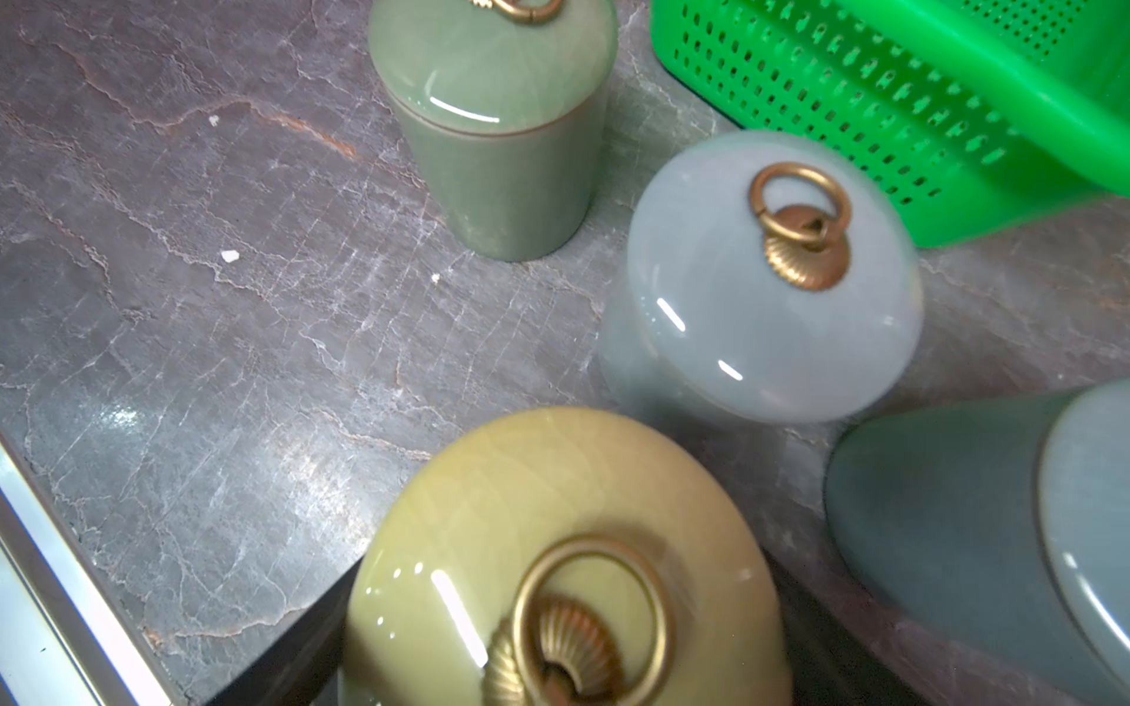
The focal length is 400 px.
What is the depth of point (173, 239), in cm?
20.0
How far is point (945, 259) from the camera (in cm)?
20.6
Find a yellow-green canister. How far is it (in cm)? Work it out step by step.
Position in the image: (549, 519)
Edges: (365, 556), (763, 556)
Size in the image = 763 - 365 = 398 px
Actual size ~ 7.3 cm
Distance = focal length * actual size / size in the image = 400 * 7.3 / 398 = 7.3 cm
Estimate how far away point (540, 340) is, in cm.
19.0
